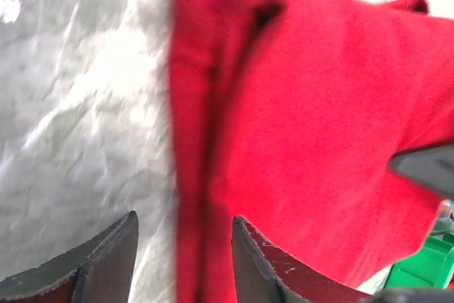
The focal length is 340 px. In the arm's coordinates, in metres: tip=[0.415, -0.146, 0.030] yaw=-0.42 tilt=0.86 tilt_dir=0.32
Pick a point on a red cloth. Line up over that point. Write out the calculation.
Red cloth: pixel (303, 83)
Spot straight below the gripper: (160, 210)
Gap right in the image: about 0.080 m
Gap up in the image: about 0.056 m
Image right, in the arm's axes = (cos(yaw), sin(yaw)) = (cos(-0.42), sin(-0.42)) = (0.913, -0.408)
Image up, in the arm's axes = (-sin(yaw), cos(yaw)) = (0.408, 0.913)
Move = gap right * image right + gap up * image up = 0.080 * (0.913, -0.408) + 0.056 * (0.408, 0.913) = (0.096, 0.018) m
Target = tip + move = (0.415, -0.146) + (0.096, 0.018) = (0.511, -0.128) m
Length of the move = sqrt(0.096^2 + 0.018^2) = 0.098 m
Already lined up (within 0.02 m)? 0.098 >= 0.02, so no
